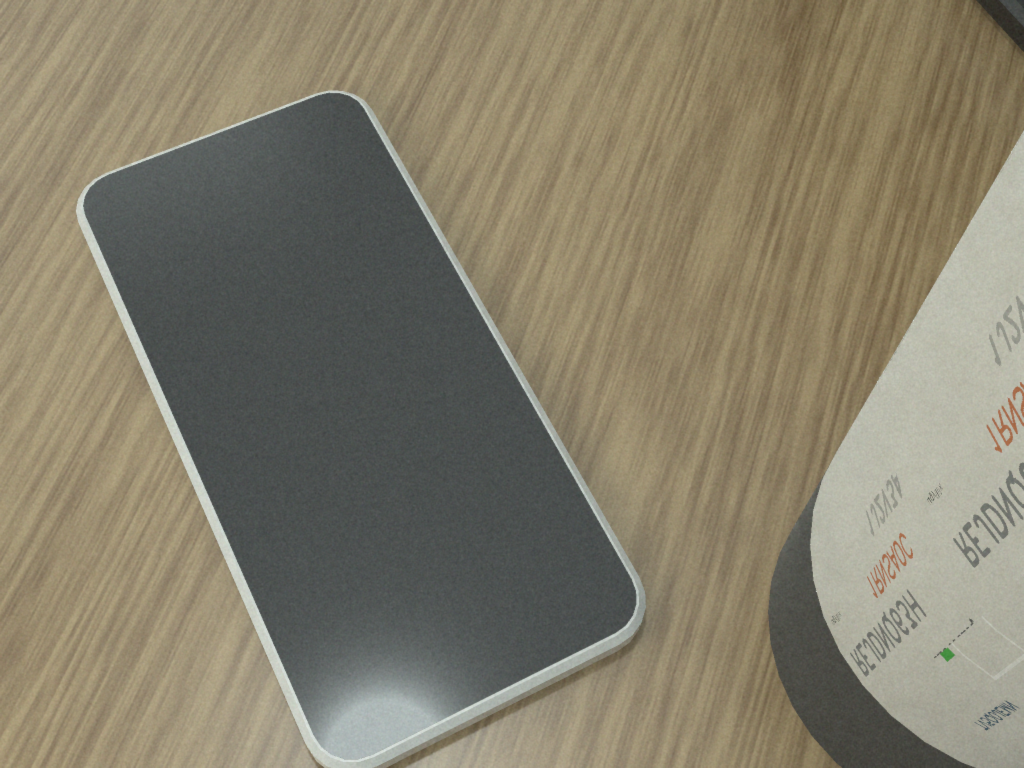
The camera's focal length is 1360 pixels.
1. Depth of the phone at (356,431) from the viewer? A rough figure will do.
29 centimeters
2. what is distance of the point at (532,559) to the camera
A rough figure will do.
27 centimeters
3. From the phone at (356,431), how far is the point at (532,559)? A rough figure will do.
5 centimeters
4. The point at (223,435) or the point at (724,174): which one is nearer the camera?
the point at (223,435)
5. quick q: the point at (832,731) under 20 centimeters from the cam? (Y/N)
N
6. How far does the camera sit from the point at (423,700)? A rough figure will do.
26 centimeters
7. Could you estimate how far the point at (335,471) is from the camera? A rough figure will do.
28 centimeters
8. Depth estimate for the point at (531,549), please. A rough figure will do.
27 centimeters
